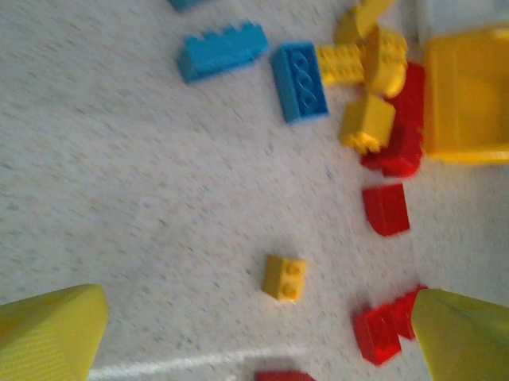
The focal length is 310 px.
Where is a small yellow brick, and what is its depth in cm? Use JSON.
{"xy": [284, 278], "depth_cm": 23.2}
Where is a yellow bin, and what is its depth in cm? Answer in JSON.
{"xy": [469, 95], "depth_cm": 37.0}
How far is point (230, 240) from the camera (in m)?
0.246
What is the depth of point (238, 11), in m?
0.258
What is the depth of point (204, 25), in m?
0.246
